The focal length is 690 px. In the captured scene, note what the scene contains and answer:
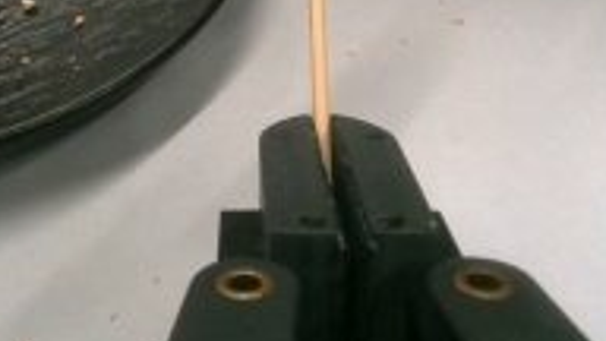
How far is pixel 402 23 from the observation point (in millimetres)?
215

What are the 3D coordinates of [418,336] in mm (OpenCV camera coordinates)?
(12, 18, 75)

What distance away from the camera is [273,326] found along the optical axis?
0.07m

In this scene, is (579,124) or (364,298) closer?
(364,298)

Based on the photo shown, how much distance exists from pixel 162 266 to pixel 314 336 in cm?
8.0

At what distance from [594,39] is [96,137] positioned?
0.509ft

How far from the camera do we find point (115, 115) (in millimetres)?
179

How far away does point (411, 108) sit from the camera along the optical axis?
19.3 cm

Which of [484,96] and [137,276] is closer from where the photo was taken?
[137,276]

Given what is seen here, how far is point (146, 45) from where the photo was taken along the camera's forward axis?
16.4 centimetres

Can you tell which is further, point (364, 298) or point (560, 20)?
point (560, 20)

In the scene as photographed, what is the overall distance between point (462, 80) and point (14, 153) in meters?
0.13

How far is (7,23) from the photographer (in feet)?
0.59

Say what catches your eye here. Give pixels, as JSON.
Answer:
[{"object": "thin wooden skewer", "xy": [314, 14]}]

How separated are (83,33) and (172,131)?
3.5cm

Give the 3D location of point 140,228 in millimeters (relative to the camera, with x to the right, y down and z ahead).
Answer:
(-38, 14, 159)

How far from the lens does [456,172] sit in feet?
0.59

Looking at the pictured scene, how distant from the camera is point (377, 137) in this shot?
0.331 ft
